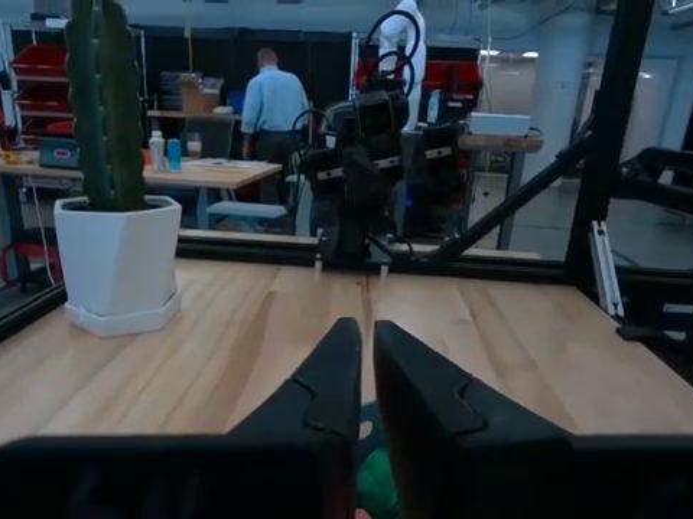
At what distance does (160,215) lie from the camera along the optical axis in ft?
1.657

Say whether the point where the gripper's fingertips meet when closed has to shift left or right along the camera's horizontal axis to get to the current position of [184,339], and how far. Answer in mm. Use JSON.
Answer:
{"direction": "left", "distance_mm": 188}

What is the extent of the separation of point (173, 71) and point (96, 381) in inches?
185.66

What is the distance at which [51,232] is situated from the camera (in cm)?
274.6

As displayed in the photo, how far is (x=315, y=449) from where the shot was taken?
34mm

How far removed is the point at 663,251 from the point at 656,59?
2.520m

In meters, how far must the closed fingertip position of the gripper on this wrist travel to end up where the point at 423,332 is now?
0.480

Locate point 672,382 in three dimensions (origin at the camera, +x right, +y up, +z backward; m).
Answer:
(0.340, -0.129, -0.500)

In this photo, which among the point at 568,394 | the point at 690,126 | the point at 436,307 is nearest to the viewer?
the point at 568,394

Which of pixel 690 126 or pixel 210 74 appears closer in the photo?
pixel 210 74

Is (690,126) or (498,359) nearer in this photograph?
(498,359)

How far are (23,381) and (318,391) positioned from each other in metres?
0.469

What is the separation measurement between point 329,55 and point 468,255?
156.05 inches

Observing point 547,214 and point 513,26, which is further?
point 513,26

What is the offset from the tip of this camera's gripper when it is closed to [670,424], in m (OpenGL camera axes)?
(0.284, -0.128, -0.316)

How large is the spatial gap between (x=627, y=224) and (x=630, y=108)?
4.111 m

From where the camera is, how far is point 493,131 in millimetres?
2341

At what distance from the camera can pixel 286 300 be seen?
64.4cm

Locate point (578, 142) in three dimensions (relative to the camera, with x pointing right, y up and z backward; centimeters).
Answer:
(35.0, 17.9, -72.5)

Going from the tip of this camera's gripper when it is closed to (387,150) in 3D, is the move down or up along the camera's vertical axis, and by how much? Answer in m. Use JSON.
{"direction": "up", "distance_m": 0.159}

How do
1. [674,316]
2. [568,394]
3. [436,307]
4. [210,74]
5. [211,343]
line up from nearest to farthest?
[568,394], [211,343], [436,307], [674,316], [210,74]

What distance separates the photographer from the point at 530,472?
0.042 meters

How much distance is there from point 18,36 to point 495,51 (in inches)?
181.26

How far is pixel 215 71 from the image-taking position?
4.409m

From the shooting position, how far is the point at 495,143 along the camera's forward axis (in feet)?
7.470

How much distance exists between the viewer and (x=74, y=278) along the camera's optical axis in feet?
1.643

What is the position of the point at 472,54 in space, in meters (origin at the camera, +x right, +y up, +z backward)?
(1.198, 1.967, -4.527)
